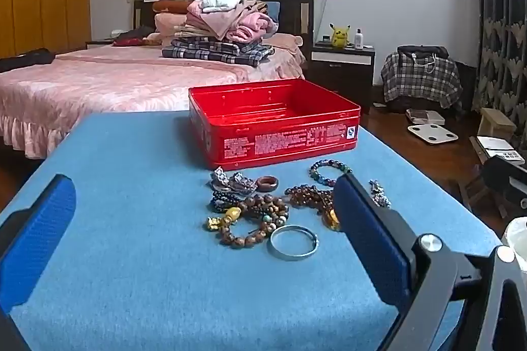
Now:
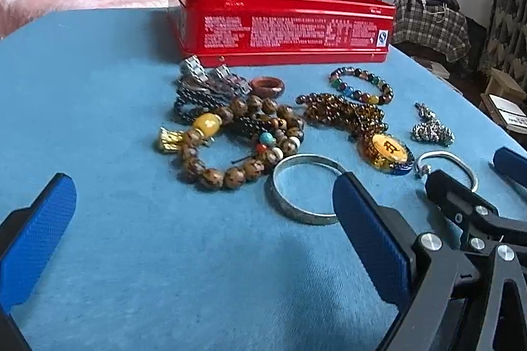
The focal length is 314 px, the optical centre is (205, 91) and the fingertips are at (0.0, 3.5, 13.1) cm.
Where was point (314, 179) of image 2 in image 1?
[294, 238]
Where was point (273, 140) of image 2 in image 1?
[270, 219]
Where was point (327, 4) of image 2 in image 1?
[307, 118]
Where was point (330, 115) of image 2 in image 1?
[305, 200]
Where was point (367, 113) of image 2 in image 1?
[329, 196]
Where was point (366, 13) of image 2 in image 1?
[337, 119]
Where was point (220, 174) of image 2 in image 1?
[242, 239]
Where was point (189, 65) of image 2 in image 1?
[216, 174]
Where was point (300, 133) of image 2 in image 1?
[286, 213]
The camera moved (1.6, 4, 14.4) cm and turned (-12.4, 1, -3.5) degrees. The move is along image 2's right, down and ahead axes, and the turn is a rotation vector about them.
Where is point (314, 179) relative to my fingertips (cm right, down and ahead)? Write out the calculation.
Match in image 1: (294, 238)
Lens distortion: too large to triangulate
Estimated depth ≈ 15.7 cm
Right of the camera ≈ 5.9 cm
Down from the camera ≈ 4.7 cm
Offset = (right, down, depth) − fingertips = (5.9, 4.7, 15.7) − (0.0, 3.5, 13.1) = (5.9, 1.2, 2.6) cm
Would the fingertips close on that exact spot? no
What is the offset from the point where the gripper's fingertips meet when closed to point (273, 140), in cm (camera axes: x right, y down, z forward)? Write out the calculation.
Match in image 1: (270, 219)
Lens distortion: too large to triangulate
Estimated depth ≈ 17.3 cm
Right of the camera = (x − centre x) × depth ÷ focal length = (273 − 205) × 17.3 ÷ 314 = 3.7 cm
Down from the camera = (y − centre y) × depth ÷ focal length = (140 − 91) × 17.3 ÷ 314 = 2.7 cm
Offset = (right, down, depth) − fingertips = (3.7, 2.7, 17.3) − (0.0, 3.5, 13.1) = (3.7, -0.8, 4.2) cm
Would the fingertips close on that exact spot? no
